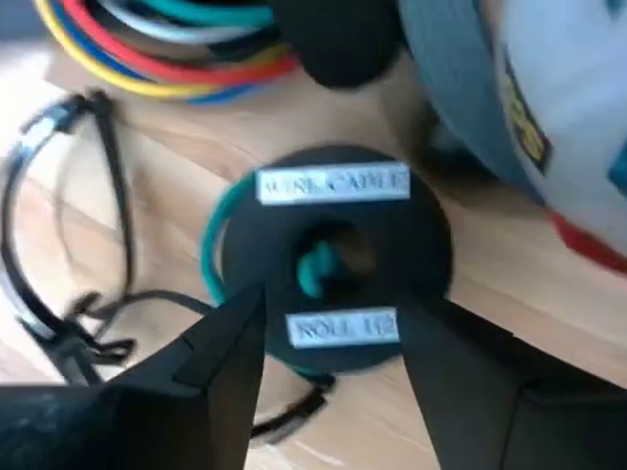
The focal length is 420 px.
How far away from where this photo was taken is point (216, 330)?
74 millimetres

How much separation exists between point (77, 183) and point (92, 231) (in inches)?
0.85

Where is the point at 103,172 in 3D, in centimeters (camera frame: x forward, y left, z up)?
(17.2, 8.8, 2.6)

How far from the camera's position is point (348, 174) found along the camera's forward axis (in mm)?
129

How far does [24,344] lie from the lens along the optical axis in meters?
0.18

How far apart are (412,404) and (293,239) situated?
8.6 cm

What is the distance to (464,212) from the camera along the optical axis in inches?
6.20

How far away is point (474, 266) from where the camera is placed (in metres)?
0.16

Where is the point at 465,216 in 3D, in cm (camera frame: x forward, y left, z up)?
(15.8, -5.5, 0.7)

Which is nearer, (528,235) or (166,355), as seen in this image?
(166,355)

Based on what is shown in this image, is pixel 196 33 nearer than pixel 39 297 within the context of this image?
Yes

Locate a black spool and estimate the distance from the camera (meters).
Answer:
(327,261), 0.132 meters

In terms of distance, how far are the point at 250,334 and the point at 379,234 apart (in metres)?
0.06

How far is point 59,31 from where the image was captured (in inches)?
5.65

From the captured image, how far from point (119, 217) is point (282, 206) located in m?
0.08

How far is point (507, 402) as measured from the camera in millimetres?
63

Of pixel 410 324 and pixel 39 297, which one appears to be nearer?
pixel 410 324

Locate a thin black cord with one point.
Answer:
[59, 261]

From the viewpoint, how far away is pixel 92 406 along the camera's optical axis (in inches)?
1.30
